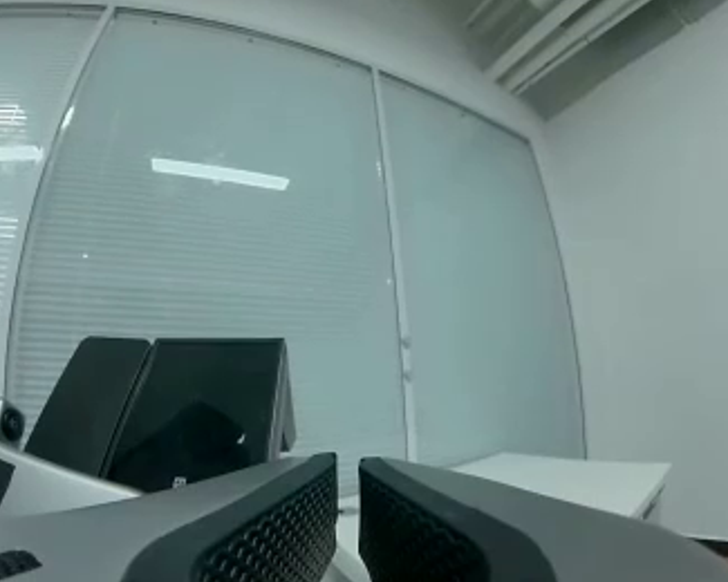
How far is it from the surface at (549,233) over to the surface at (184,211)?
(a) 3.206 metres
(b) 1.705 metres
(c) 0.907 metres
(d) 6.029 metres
b
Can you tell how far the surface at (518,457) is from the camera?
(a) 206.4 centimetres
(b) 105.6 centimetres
b
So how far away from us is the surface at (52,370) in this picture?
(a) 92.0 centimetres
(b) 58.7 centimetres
b
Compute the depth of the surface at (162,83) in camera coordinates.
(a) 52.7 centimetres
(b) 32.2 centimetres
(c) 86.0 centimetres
c
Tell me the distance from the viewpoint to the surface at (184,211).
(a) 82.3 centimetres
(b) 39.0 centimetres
a
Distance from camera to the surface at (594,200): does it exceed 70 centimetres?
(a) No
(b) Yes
b
